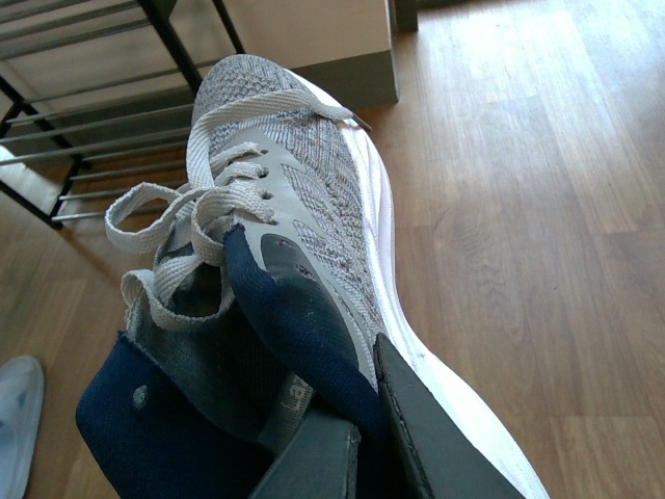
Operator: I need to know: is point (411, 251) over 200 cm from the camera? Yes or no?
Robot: No.
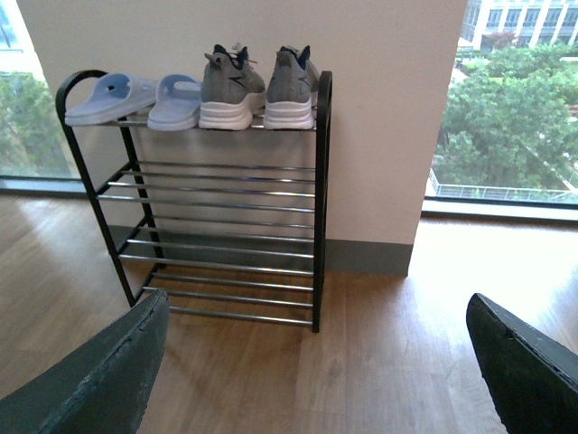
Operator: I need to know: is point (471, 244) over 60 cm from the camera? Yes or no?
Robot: Yes.
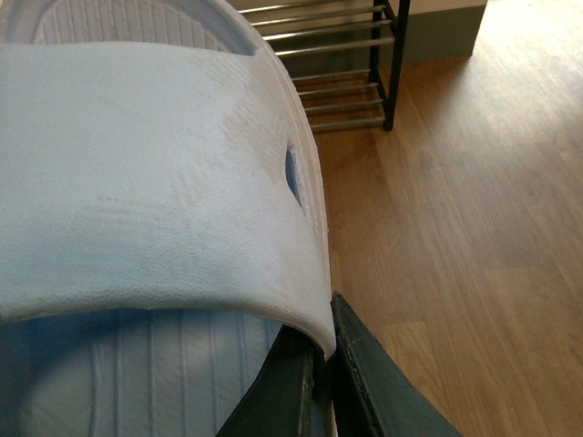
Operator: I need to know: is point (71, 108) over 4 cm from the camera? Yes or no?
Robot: Yes.
